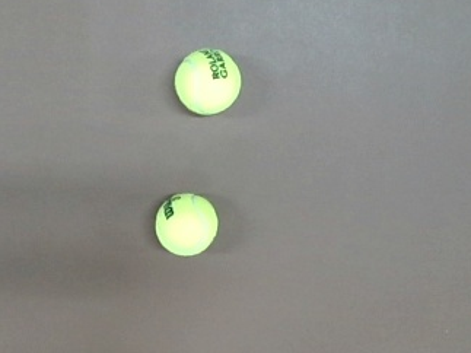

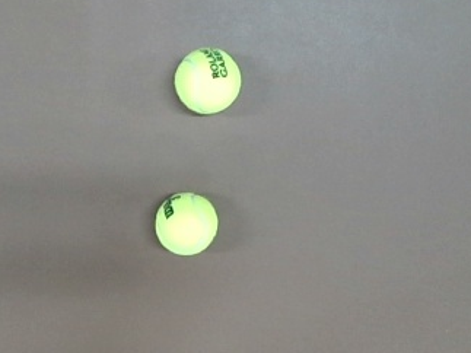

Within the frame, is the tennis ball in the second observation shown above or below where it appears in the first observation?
above
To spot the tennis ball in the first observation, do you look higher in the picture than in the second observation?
no
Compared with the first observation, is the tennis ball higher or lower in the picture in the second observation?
higher
